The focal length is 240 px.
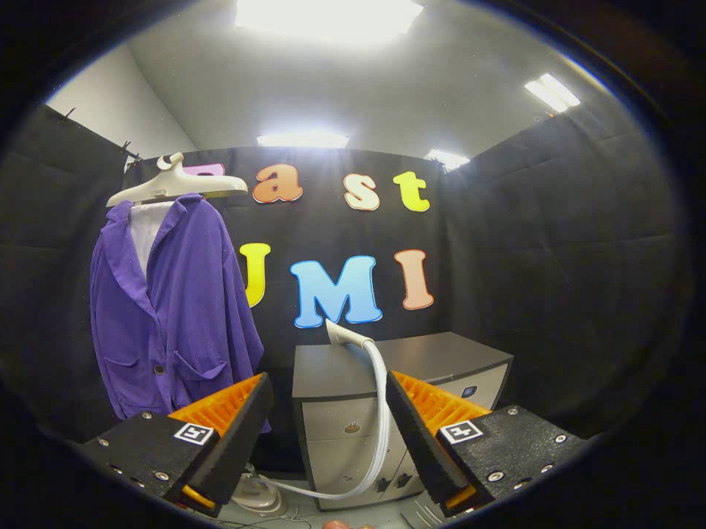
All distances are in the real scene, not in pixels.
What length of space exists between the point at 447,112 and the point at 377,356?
3.368 metres

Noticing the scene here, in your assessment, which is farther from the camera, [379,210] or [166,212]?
[379,210]

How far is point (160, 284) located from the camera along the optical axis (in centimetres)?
32.5

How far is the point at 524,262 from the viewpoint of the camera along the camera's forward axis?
79.5cm

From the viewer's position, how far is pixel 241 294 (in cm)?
41.8

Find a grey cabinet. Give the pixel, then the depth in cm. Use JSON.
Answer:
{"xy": [432, 357], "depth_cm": 51.2}

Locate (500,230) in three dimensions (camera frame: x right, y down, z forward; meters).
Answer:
(0.656, -0.178, 0.918)

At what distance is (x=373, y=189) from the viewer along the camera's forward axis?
1.133 meters

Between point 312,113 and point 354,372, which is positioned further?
point 312,113

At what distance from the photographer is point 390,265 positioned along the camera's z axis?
3.427 ft

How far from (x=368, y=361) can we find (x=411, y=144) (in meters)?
3.847

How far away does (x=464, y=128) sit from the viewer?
2.690 metres

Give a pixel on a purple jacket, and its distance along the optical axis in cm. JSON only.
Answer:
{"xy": [175, 308], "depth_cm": 32.3}

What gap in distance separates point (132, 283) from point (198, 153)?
96.0cm

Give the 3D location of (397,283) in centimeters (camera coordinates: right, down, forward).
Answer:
(19.4, 9.2, 103.2)

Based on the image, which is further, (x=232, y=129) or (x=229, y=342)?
(x=232, y=129)

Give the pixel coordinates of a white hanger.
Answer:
(175, 187)

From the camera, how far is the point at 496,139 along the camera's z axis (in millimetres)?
2775

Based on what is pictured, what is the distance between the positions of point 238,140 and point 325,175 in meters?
3.156

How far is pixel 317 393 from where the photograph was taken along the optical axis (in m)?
0.361
